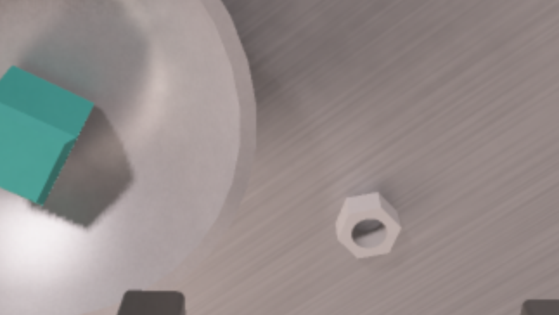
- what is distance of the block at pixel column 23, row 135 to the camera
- Around 13.7 cm
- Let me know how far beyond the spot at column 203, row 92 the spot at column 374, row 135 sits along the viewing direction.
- Around 2.1 cm
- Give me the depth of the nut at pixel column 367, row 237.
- Around 17.3 cm
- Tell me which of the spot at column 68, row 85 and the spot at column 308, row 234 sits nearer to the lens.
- The spot at column 68, row 85
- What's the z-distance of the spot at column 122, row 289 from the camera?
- Around 15.2 cm
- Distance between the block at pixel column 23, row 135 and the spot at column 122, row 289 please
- Around 3.8 cm
